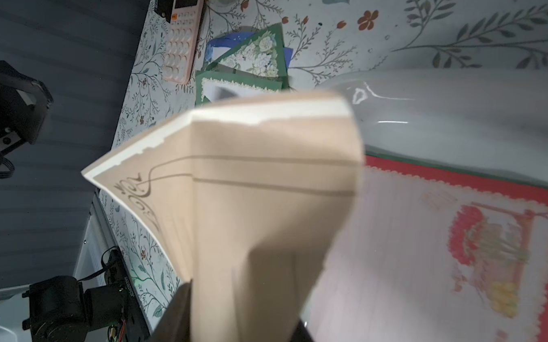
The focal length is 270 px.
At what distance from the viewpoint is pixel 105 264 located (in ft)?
1.721

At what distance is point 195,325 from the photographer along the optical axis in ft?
0.220

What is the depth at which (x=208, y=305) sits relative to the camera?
0.063 metres

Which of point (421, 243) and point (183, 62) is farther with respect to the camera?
point (183, 62)

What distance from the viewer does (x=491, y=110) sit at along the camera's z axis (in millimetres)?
184

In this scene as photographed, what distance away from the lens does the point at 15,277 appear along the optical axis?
23.88 inches

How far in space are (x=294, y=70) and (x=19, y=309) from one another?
18.91 inches

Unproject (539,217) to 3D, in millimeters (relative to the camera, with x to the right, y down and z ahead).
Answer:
(136, 21, 170)

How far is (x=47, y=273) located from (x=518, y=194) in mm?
912

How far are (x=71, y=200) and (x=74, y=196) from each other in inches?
0.49

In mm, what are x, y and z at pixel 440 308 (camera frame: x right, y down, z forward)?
(100, 78, 195)

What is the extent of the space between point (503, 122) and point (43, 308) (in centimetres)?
54.6

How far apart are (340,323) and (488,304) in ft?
0.320

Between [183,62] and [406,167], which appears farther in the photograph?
[183,62]

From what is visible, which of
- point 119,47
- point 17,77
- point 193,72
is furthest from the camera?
point 119,47

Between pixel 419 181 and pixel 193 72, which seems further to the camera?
pixel 193 72

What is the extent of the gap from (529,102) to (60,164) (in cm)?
74.7

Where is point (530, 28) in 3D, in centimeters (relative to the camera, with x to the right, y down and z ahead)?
(14.5, -7.8, 17.5)

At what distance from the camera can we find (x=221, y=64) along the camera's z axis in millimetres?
332

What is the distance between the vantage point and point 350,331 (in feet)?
0.756

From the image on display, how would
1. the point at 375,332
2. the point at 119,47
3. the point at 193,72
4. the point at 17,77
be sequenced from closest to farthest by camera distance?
the point at 17,77, the point at 375,332, the point at 193,72, the point at 119,47

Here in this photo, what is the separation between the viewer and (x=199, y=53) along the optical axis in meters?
0.391

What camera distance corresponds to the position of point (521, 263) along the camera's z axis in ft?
0.566
